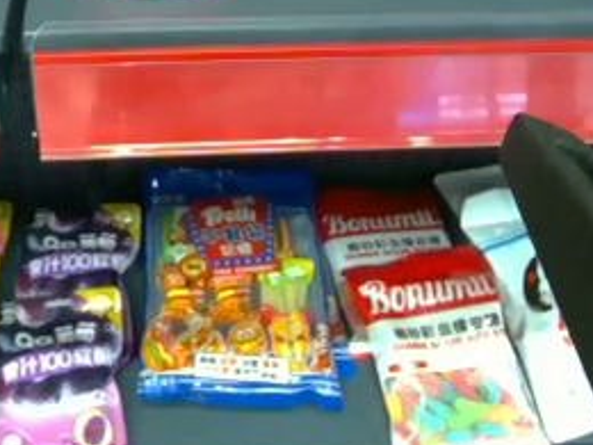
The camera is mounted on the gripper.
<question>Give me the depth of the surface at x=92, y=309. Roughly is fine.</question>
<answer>It's 0.63 metres away.</answer>
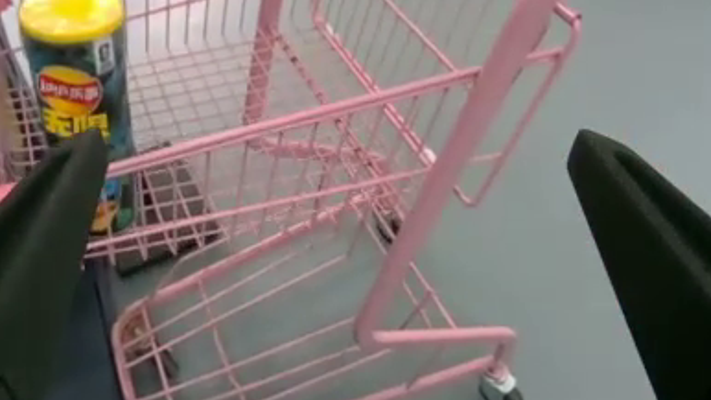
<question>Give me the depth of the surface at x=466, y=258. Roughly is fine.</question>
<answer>It's 1.31 metres away.</answer>
